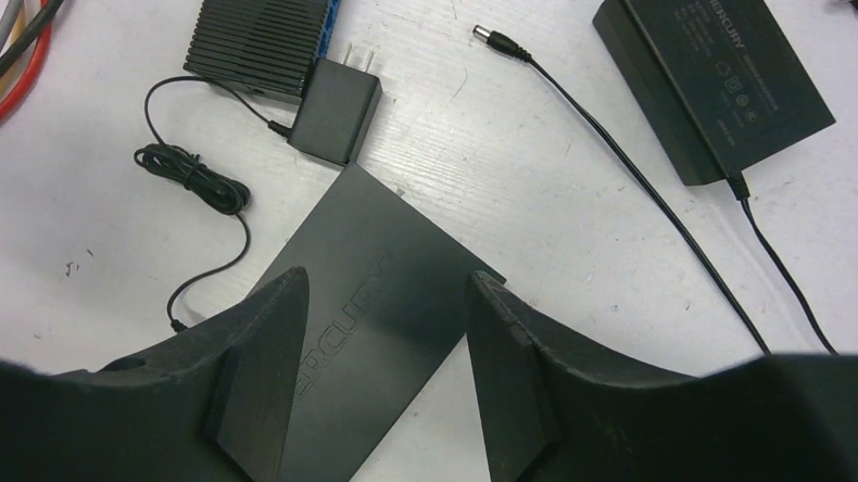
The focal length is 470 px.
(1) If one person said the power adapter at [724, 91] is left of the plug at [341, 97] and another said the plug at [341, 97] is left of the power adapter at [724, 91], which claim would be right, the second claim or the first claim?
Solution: the second claim
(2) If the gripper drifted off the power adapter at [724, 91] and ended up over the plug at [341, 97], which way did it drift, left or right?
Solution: left
